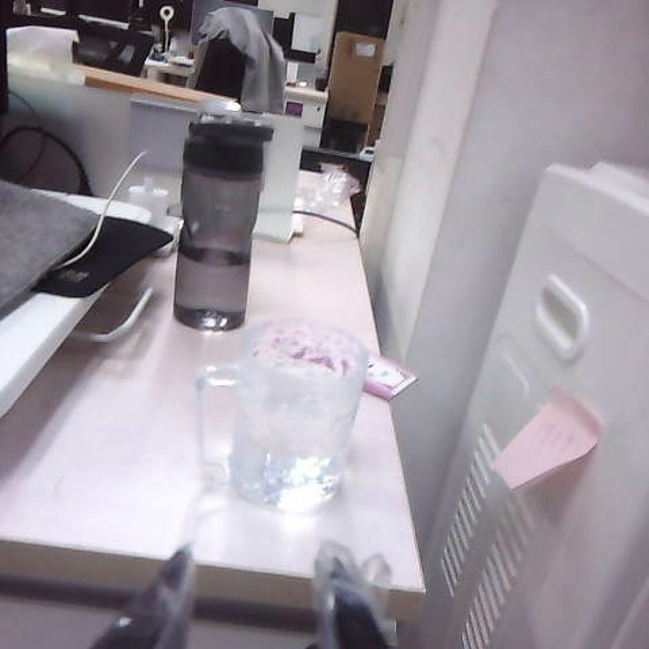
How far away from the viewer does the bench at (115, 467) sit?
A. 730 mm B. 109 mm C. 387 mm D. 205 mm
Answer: C
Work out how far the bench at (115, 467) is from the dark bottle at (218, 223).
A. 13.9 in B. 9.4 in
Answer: B
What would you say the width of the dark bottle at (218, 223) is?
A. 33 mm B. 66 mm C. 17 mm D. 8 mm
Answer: B
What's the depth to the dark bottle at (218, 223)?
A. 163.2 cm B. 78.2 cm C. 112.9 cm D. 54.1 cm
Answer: D
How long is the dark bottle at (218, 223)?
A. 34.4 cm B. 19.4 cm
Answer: B
